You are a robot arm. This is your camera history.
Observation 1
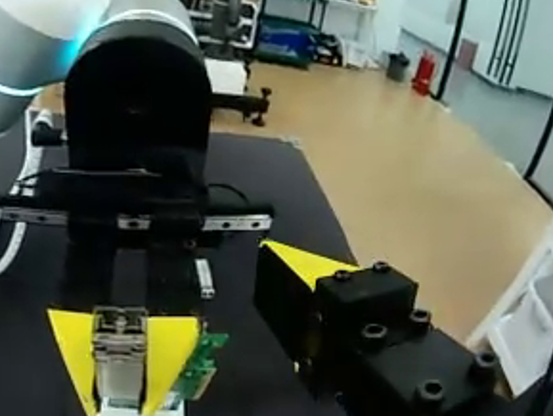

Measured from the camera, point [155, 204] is 0.18 meters away.
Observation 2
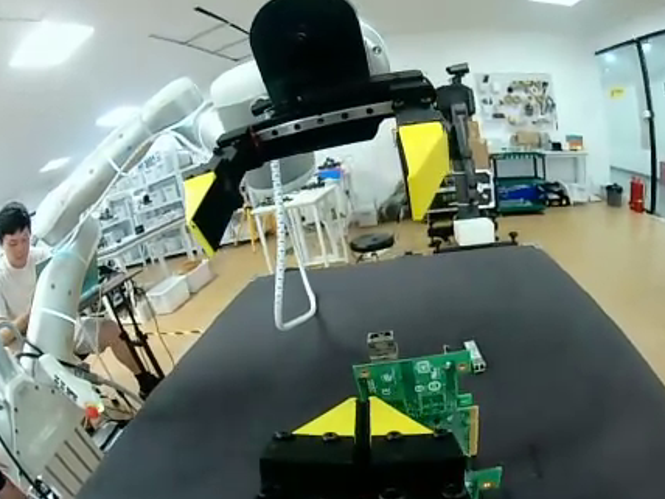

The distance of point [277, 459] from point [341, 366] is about 0.35 meters.
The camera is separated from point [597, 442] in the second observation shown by 0.18 meters.
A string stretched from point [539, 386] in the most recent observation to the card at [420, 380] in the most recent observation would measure 0.22 meters.
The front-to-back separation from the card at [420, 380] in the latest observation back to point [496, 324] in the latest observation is 0.24 meters.
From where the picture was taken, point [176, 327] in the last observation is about 2.47 meters away.
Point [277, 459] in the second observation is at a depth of 0.07 meters.
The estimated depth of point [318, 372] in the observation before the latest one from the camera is 0.08 meters.
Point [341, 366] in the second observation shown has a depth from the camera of 0.40 meters.
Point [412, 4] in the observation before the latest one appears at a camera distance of 4.58 meters.
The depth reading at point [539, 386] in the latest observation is 0.28 meters.
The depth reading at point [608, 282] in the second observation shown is 1.63 meters.
